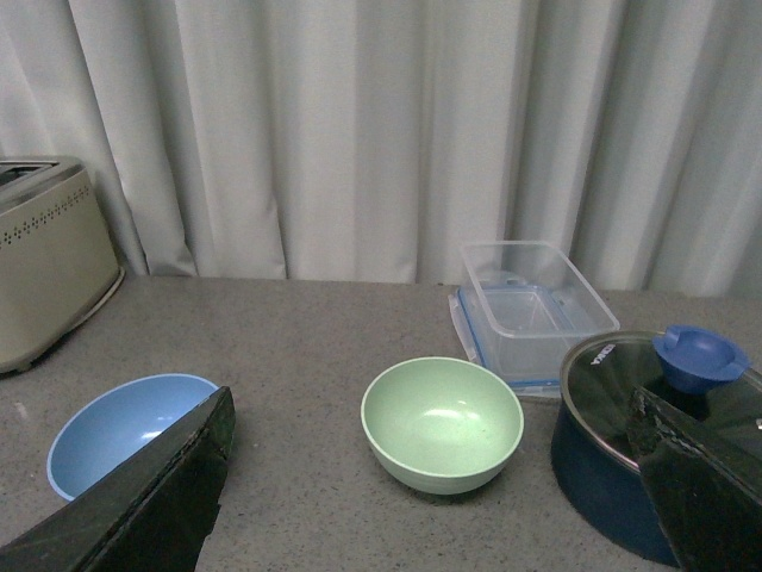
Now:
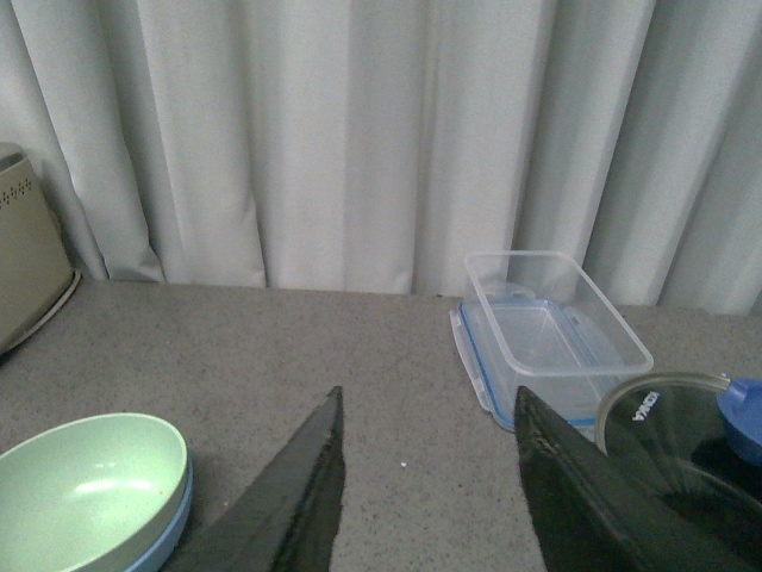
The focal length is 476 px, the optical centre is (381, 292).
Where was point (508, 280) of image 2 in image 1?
[502, 269]
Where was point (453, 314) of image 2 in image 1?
[451, 297]
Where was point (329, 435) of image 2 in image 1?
on the gripper
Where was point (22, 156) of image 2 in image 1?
[81, 167]
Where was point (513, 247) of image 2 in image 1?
[505, 238]
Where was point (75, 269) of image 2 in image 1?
[120, 266]
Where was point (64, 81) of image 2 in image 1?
[119, 103]
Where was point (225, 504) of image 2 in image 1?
[255, 445]
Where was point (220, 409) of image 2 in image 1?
[250, 375]
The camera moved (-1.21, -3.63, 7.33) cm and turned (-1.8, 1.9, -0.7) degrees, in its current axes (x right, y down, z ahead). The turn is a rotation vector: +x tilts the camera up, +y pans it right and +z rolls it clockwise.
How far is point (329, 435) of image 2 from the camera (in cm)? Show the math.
In image 1: it moves with the camera, so can't triangulate
Depth ≈ 8.3 cm
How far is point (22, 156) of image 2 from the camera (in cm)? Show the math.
In image 1: (81, 167)
Lens distortion: small
Corrected for the turn = (81, 167) rotated by (1.8, -1.9, 0.7) degrees = (57, 144)
Parallax in x = 57 - 22 = 35 px
Pixels from centre = 57 - 381 = -324 px
Depth = (focal length * move right - pixels from centre * move ahead) / parallax = (476 * (-1.21) - (-324) * 7.33) / 35 = (-575.96 - (-2374.92)) / 35 = 1798.96 / 35 = 51.4 cm
